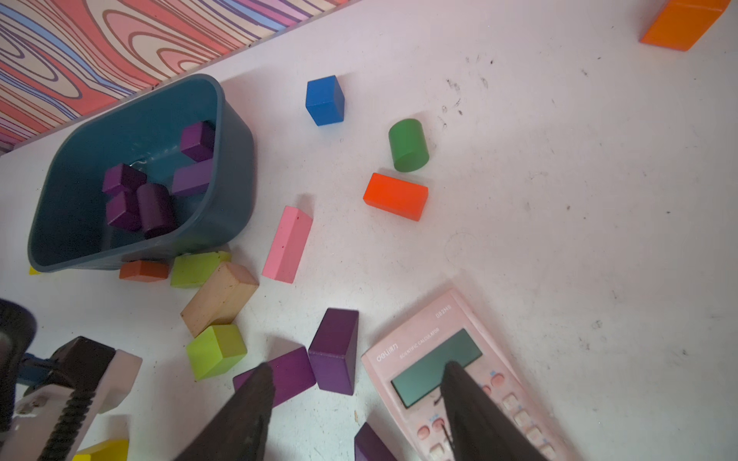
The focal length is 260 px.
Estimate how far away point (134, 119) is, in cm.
29.9
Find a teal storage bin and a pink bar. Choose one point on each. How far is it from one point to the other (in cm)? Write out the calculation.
Teal storage bin: at (132, 136), depth ~ 32.0 cm
Pink bar: at (288, 245), depth ~ 22.5 cm
Difference across the image ~ 25.0 cm
Depth difference = 32.0 - 22.5 = 9.5 cm
Straight-line distance = sqrt(difference across the image**2 + depth difference**2) = sqrt(25.0**2 + 9.5**2) = 26.7 cm
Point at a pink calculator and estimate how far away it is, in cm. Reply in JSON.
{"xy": [444, 335], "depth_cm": 17.7}
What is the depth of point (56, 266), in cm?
24.9
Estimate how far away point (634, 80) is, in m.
0.200
